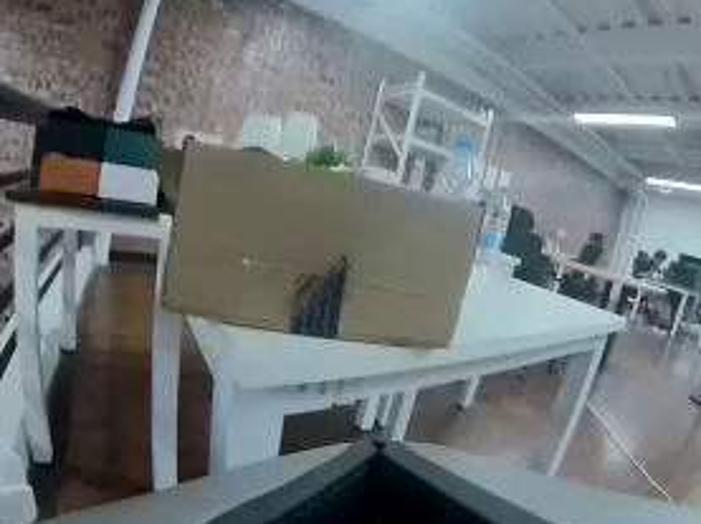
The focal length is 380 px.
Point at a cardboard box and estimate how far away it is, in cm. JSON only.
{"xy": [259, 226], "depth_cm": 27.3}
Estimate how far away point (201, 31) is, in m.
2.745
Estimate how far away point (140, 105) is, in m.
2.656
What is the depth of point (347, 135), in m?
3.796
